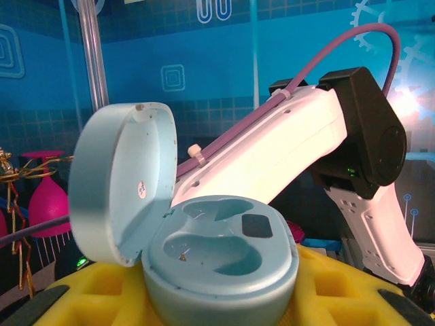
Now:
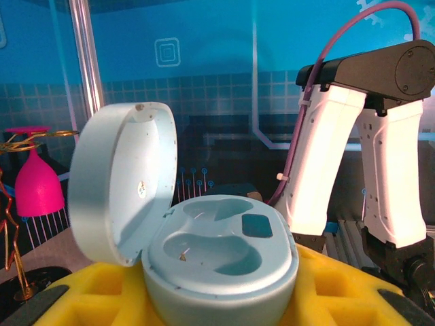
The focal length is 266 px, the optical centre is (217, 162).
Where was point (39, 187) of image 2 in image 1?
[51, 208]
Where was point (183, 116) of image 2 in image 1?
[188, 137]
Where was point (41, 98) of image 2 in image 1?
[54, 122]
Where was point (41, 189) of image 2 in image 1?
[52, 211]
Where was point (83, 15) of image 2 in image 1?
[95, 44]
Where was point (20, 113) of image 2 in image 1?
[34, 138]
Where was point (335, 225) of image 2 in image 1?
[338, 243]
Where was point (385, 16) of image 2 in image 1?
[378, 43]
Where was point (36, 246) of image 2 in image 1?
[45, 265]
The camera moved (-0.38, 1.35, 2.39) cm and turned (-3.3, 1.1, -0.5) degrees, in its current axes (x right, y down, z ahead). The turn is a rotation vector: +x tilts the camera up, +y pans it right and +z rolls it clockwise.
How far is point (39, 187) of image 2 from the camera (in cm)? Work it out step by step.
Same point in image 1: (51, 208)
Lens distortion: small
Corrected for the turn = (51, 208) rotated by (3.3, -1.1, 0.5) degrees = (45, 191)
Shift in x = 45 - 39 = 6 px, too small to triangulate
Depth ~ 50.8 cm
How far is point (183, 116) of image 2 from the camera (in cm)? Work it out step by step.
Same point in image 1: (188, 137)
Lens distortion: small
Corrected for the turn = (188, 137) rotated by (3.3, -1.1, 0.5) degrees = (183, 121)
Shift in y = 121 - 116 = 5 px, too small to triangulate
Depth ~ 77.7 cm
